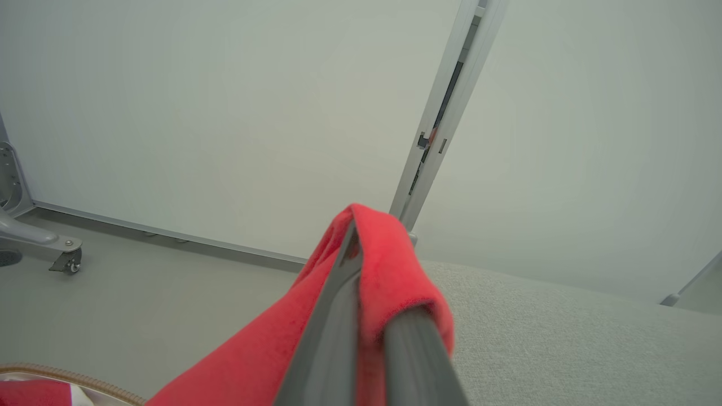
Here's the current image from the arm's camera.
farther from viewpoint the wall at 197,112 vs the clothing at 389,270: wall
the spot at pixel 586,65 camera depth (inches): 21.7
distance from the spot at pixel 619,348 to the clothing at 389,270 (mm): 466
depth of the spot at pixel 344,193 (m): 0.689
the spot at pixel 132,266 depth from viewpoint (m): 0.708
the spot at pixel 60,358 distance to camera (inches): 19.3
